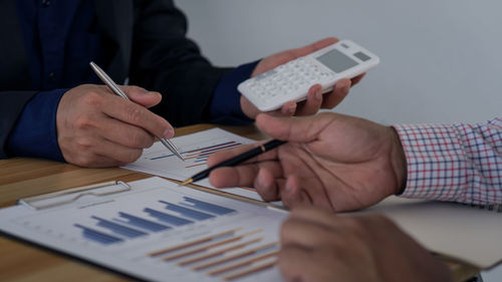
**is the shirt cuff near (x=433, y=162) thinner than 12 cm across
Return JSON.**
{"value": true}

**Could you tell me how long the silver pen near (x=124, y=96) is in the real world in centimeters? Return JSON.**
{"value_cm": 14.0}

**Please estimate the real-world length of the white calculator near (x=307, y=74), taking its longest visible dimension. Answer in centimeters. Return JSON.**
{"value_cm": 16.2}

**How do the shirt cuff near (x=433, y=162) and the white calculator near (x=307, y=74) compare, which is closer to the camera? Return JSON.**
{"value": "shirt cuff"}

